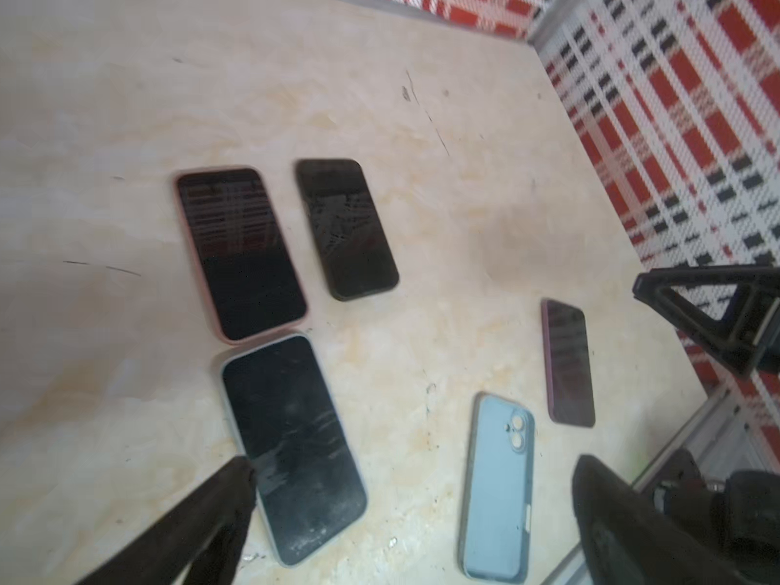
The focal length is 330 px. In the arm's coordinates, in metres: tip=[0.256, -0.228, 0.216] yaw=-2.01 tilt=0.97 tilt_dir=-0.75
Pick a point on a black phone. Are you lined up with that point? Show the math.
Black phone: pixel (310, 486)
Going straight down, the gripper lands at: (305, 465)
Error right in the image ≈ 0.005 m
Error up in the image ≈ -0.014 m
Image right, in the arm's axes = (cos(yaw), sin(yaw)) = (cos(-2.01), sin(-2.01)) = (-0.425, -0.905)
Image up, in the arm's axes = (-sin(yaw), cos(yaw)) = (0.905, -0.425)
Move = error right × image right + error up × image up = 0.005 × (-0.425, -0.905) + (-0.014) × (0.905, -0.425) = (-0.015, 0.001) m
New position = tip + move = (0.256, -0.228) + (-0.015, 0.001) = (0.241, -0.227) m
Length of the move = √((-0.015)² + 0.001²) = 0.015 m
Lined up (within 0.02 m)? 0.015 < 0.02, so yes
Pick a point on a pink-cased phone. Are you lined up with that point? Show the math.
Pink-cased phone: pixel (196, 173)
Going straight down, the gripper lands at: (305, 465)
Error right in the image ≈ -0.123 m
Error up in the image ≈ 0.216 m
Image right, in the arm's axes = (cos(yaw), sin(yaw)) = (cos(-2.01), sin(-2.01)) = (-0.425, -0.905)
Image up, in the arm's axes = (-sin(yaw), cos(yaw)) = (0.905, -0.425)
Move = error right × image right + error up × image up = -0.123 × (-0.425, -0.905) + 0.216 × (0.905, -0.425) = (0.248, 0.020) m
New position = tip + move = (0.256, -0.228) + (0.248, 0.020) = (0.504, -0.208) m
Length of the move = √(0.248² + 0.020²) = 0.249 m
Lined up (within 0.02 m)? 0.249 ≥ 0.02, so no
